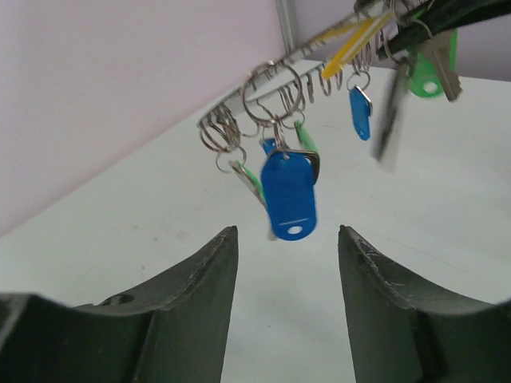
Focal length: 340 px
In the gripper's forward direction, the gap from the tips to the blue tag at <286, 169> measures 0.7 inches.
